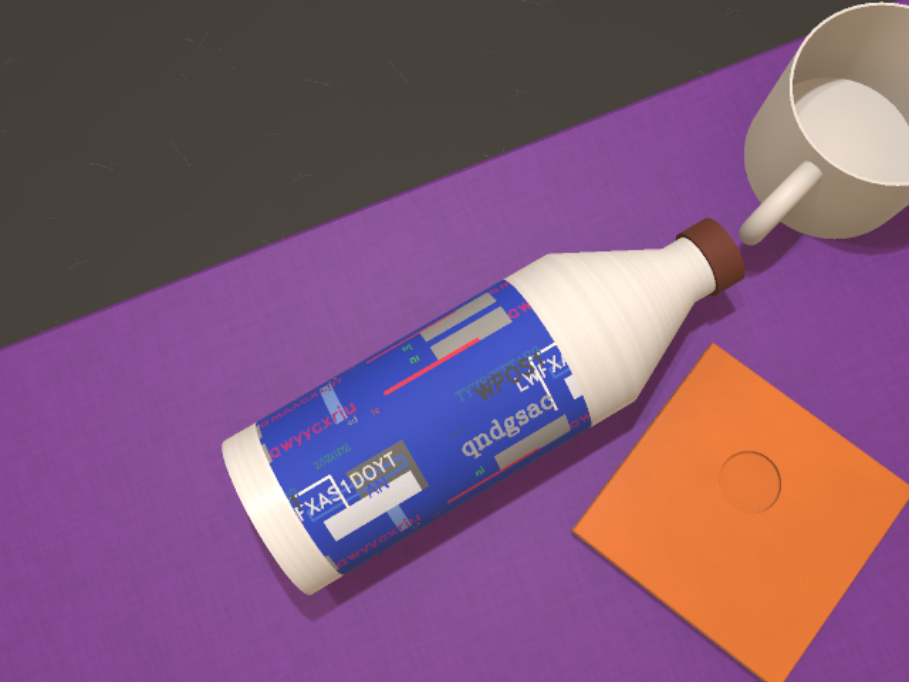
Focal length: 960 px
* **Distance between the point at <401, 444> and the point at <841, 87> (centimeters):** 26.9
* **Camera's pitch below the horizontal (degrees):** 78
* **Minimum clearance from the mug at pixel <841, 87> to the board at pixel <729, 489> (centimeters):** 4.4
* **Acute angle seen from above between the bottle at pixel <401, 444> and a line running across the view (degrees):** 30
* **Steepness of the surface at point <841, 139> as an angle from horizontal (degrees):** 0
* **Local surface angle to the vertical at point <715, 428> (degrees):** 90
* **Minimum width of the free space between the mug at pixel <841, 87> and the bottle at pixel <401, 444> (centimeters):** 1.0
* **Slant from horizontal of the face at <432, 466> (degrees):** 33
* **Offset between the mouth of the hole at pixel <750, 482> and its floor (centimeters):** 0.3
